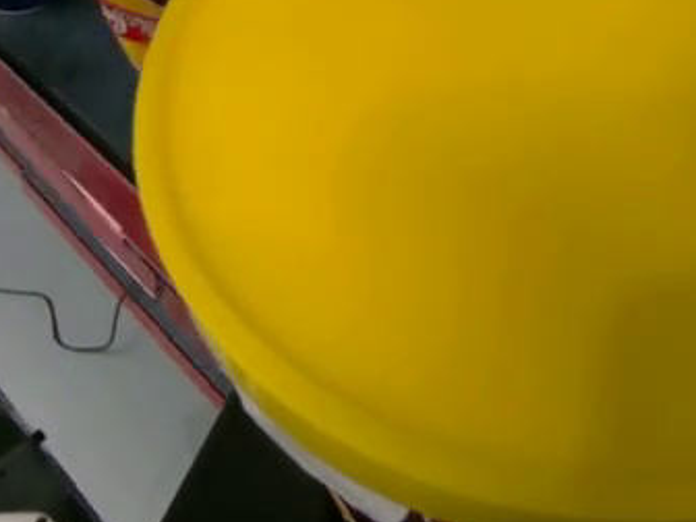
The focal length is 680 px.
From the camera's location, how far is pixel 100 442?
1344 millimetres

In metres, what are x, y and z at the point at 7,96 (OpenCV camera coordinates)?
(-0.248, -0.121, 0.523)

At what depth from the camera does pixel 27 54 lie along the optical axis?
51.5cm

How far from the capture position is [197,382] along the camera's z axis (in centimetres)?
126.5

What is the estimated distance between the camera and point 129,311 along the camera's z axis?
4.777ft

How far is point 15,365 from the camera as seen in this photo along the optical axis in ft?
4.803

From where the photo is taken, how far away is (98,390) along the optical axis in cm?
139.4

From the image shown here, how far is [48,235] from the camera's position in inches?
62.70

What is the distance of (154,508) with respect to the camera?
49.65 inches

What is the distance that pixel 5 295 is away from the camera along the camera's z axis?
154.8cm
